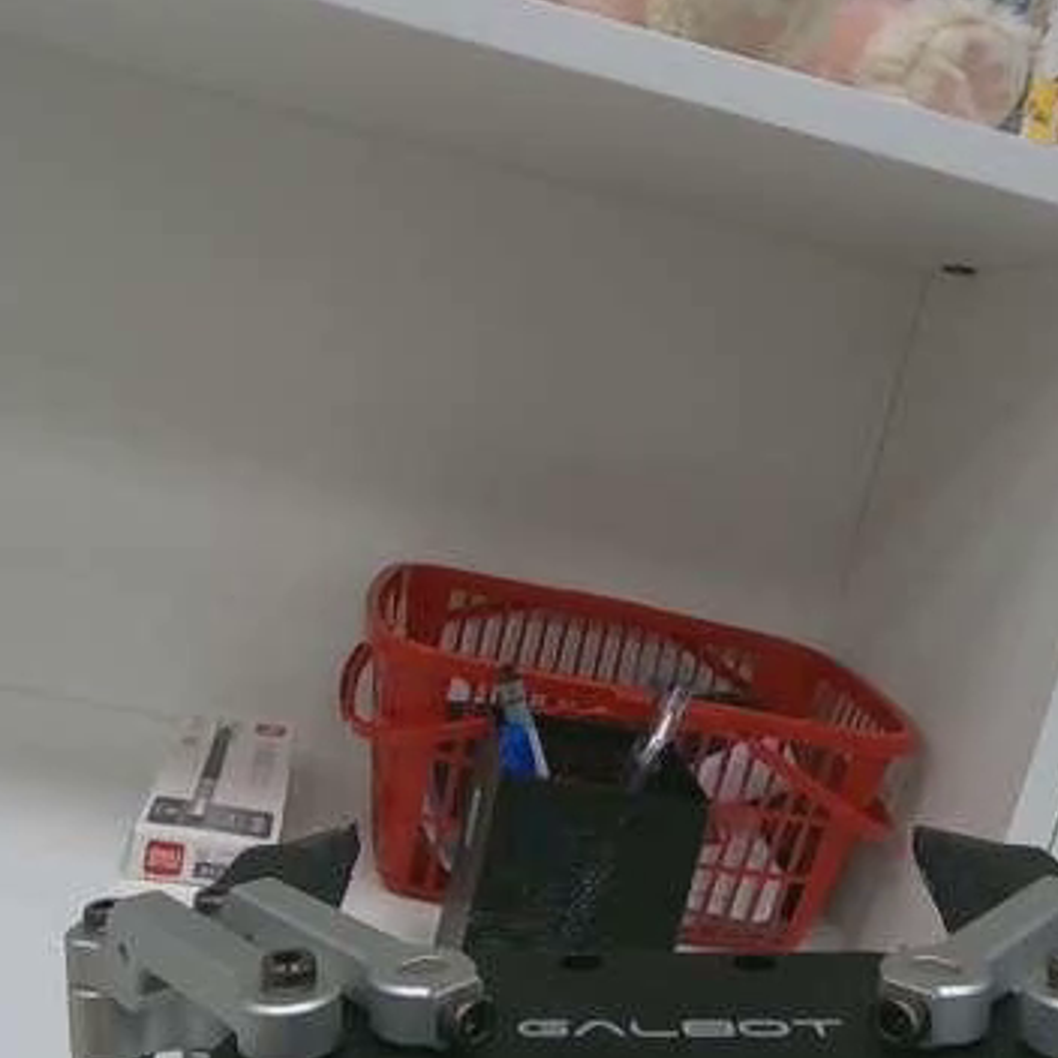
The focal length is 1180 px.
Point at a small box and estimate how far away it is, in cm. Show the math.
Pixel: (217, 798)
Endpoints: (152, 792), (283, 813)
Size in pixels = sqrt((283 - 152)**2 + (813 - 792)**2) = 133 px
Physical size ~ 5.2 cm
Depth = focal length * physical size / size in pixels = 1180 * 5.2 / 133 = 46.1 cm
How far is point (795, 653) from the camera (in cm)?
60.6
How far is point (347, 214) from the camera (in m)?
0.552
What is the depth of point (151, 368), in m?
0.559
